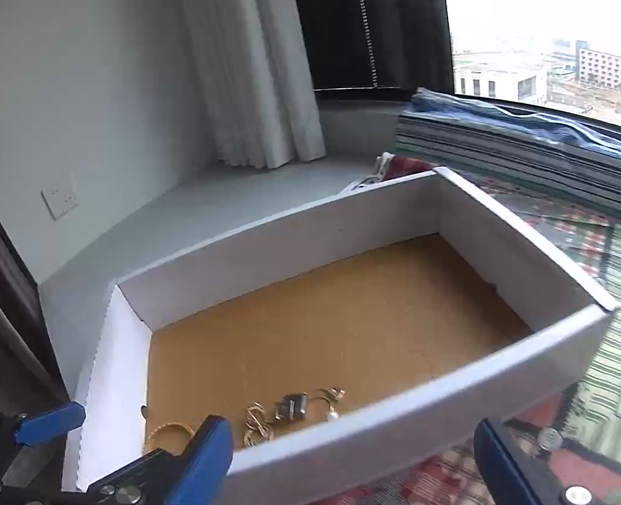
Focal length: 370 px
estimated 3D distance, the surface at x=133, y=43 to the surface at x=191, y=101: 26.6 centimeters.
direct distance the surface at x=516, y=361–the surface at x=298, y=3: 105.3 centimeters.
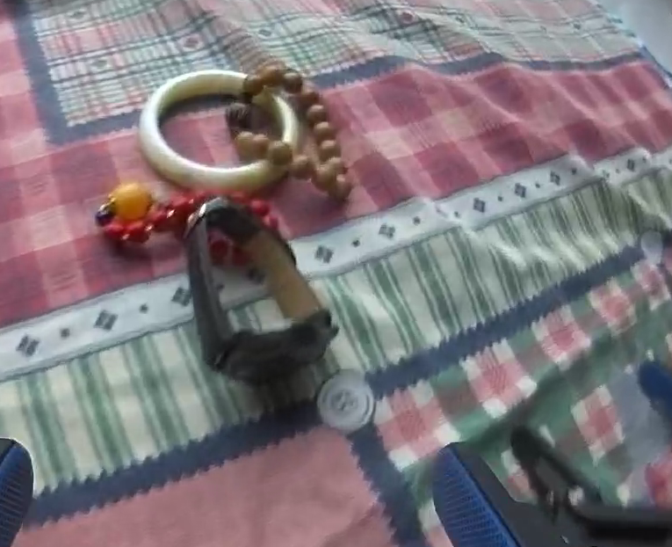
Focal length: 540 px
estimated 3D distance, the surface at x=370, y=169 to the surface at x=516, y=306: 10.0 centimeters.
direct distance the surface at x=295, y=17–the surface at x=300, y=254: 17.6 centimeters.
